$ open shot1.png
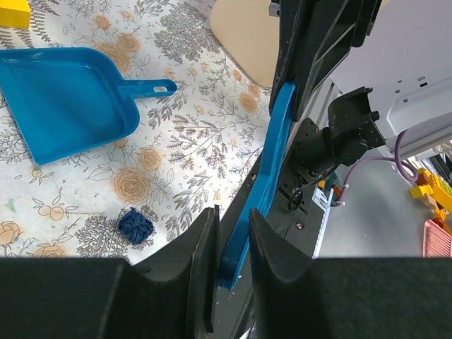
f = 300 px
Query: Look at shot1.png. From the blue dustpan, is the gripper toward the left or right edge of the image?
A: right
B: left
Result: A
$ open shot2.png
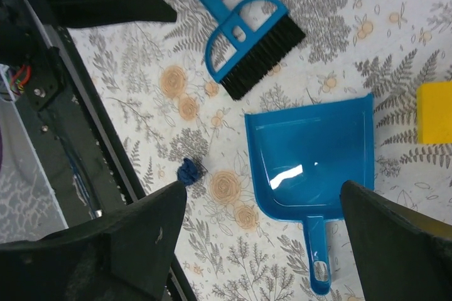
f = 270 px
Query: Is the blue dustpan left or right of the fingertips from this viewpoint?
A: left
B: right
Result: B
